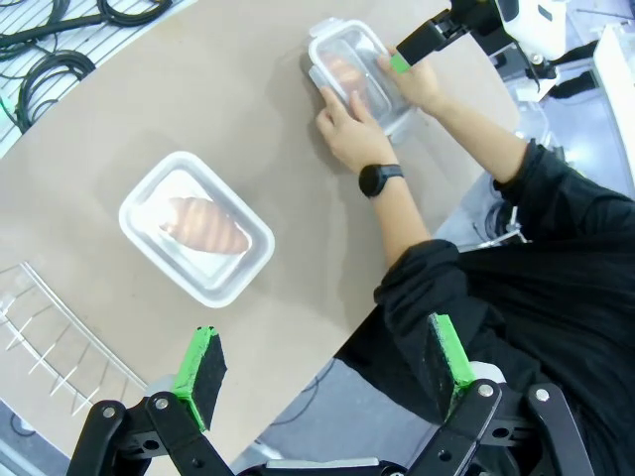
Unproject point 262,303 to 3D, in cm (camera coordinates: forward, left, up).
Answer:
(53.9, 8.3, -9.0)

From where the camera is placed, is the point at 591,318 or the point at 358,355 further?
the point at 358,355

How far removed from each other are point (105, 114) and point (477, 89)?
0.749 metres

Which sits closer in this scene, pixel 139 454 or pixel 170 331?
pixel 139 454

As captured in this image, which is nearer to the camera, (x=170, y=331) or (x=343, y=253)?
(x=170, y=331)

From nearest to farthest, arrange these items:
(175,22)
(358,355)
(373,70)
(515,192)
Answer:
(175,22)
(515,192)
(373,70)
(358,355)

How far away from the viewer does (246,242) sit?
0.503m

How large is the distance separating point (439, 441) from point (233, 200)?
0.427 metres

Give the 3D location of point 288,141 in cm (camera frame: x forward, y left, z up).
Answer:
(54.4, 4.5, 16.0)

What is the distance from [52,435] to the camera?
0.398 meters

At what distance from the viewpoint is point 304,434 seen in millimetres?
1548

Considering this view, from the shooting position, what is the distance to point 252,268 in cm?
47.9

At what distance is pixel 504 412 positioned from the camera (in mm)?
83

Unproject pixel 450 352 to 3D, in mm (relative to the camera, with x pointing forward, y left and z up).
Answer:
(104, -42, -34)

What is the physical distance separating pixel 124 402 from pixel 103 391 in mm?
36

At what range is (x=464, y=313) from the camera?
1.354ft

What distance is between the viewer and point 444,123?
543mm

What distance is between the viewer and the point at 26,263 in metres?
0.389

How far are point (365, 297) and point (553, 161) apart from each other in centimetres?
39.4

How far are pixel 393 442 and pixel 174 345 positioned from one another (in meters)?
1.721

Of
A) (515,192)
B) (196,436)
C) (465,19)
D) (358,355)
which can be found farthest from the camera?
(358,355)

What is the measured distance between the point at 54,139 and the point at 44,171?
0.154ft

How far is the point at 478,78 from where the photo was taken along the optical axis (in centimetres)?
72.5
